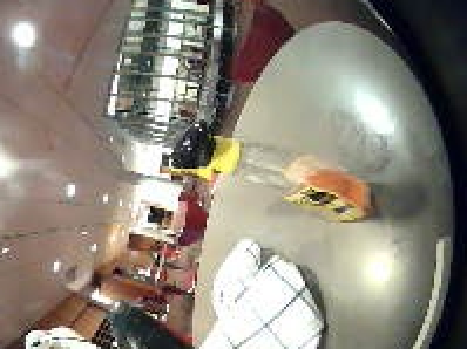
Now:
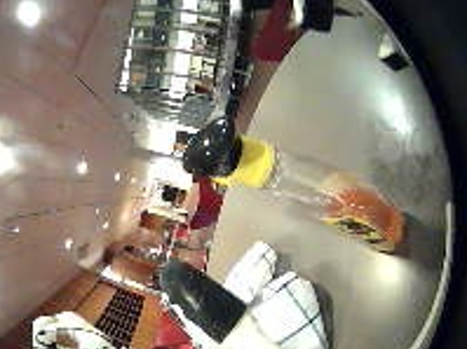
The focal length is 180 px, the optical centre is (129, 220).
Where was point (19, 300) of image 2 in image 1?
[12, 321]
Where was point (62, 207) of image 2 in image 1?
[51, 228]
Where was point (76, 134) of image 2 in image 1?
[66, 156]
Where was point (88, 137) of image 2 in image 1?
[77, 159]
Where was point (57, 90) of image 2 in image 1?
[49, 112]
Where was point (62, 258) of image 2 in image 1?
[51, 281]
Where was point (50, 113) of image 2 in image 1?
[41, 135]
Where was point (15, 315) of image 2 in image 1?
[8, 335]
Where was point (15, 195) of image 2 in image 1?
[6, 213]
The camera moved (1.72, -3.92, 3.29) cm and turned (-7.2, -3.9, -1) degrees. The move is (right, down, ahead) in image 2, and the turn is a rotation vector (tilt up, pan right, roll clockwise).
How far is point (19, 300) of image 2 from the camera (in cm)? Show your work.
Same point in image 1: (12, 321)
Lens distortion: too large to triangulate
Depth by eye ≈ 242.9 cm
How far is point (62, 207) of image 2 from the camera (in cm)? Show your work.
Same point in image 1: (51, 228)
Lens distortion: small
With the camera's turn undone = (51, 228) rotated by (7.2, 3.9, 1) degrees = (65, 204)
Shift in x = 65 − 62 = 3 px, too small to triangulate
Depth by eye ≈ 295.8 cm
